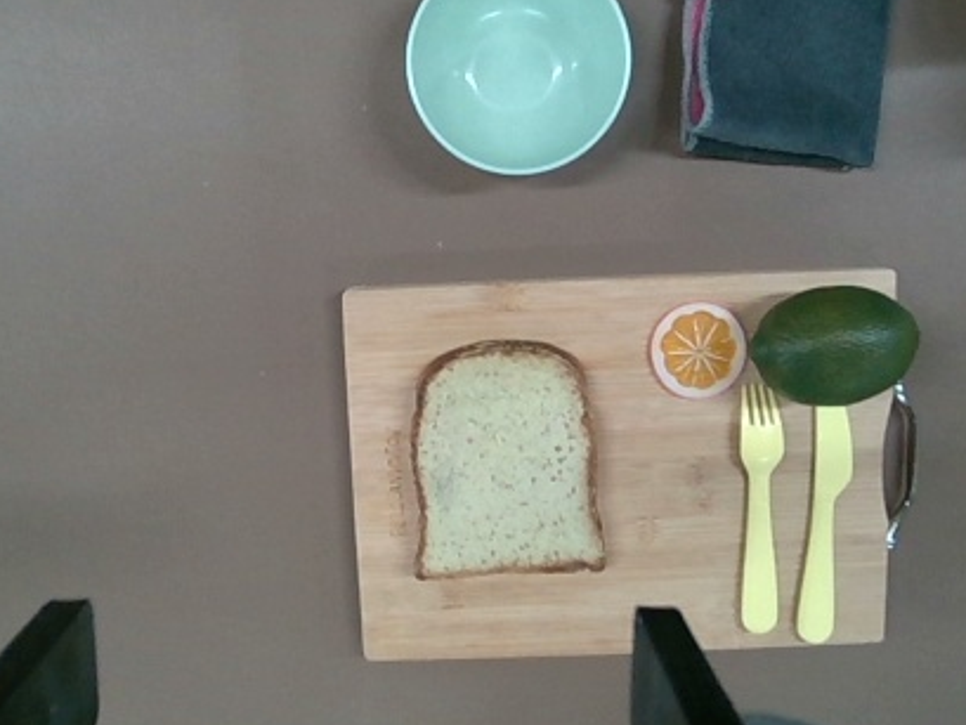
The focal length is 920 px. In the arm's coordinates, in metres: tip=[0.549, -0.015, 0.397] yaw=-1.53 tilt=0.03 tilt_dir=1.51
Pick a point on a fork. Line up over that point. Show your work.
Fork: pixel (761, 445)
Spot straight below the gripper: (430, 323)
Gap right in the picture ~ 0.197 m
Gap up in the picture ~ -0.074 m
Picture right, in the arm's axes = (cos(yaw), sin(yaw)) = (cos(-1.53), sin(-1.53)) = (0.041, -0.999)
Picture up, in the arm's axes = (-sin(yaw), cos(yaw)) = (0.999, 0.041)
Move = gap right * picture right + gap up * picture up = 0.197 * (0.041, -0.999) + (-0.074) * (0.999, 0.041) = (-0.066, -0.200) m
New position = tip + move = (0.549, -0.015) + (-0.066, -0.200) = (0.483, -0.215) m
Distance to move = sqrt((-0.066)**2 + (-0.200)**2) = 0.211 m
Lined up already (within 0.02 m)? 0.211 >= 0.02, so no
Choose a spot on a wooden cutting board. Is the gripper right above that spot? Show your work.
Wooden cutting board: pixel (671, 468)
Spot straight below the gripper: (430, 323)
Gap right in the picture ~ 0.146 m
Gap up in the picture ~ -0.092 m
Picture right, in the arm's axes = (cos(yaw), sin(yaw)) = (cos(-1.53), sin(-1.53)) = (0.041, -0.999)
Picture up, in the arm's axes = (-sin(yaw), cos(yaw)) = (0.999, 0.041)
Move = gap right * picture right + gap up * picture up = 0.146 * (0.041, -0.999) + (-0.092) * (0.999, 0.041) = (-0.086, -0.150) m
New position = tip + move = (0.549, -0.015) + (-0.086, -0.150) = (0.463, -0.165) m
Distance to move = sqrt((-0.086)**2 + (-0.150)**2) = 0.173 m
Lined up (within 0.02 m)? 0.173 >= 0.02, so no
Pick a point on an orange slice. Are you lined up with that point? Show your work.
Orange slice: pixel (697, 350)
Spot straight below the gripper: (430, 323)
Gap right in the picture ~ 0.158 m
Gap up in the picture ~ -0.017 m
Picture right, in the arm's axes = (cos(yaw), sin(yaw)) = (cos(-1.53), sin(-1.53)) = (0.041, -0.999)
Picture up, in the arm's axes = (-sin(yaw), cos(yaw)) = (0.999, 0.041)
Move = gap right * picture right + gap up * picture up = 0.158 * (0.041, -0.999) + (-0.017) * (0.999, 0.041) = (-0.011, -0.159) m
New position = tip + move = (0.549, -0.015) + (-0.011, -0.159) = (0.538, -0.174) m
Distance to move = sqrt((-0.011)**2 + (-0.159)**2) = 0.159 m
Lined up (within 0.02 m)? 0.159 >= 0.02, so no
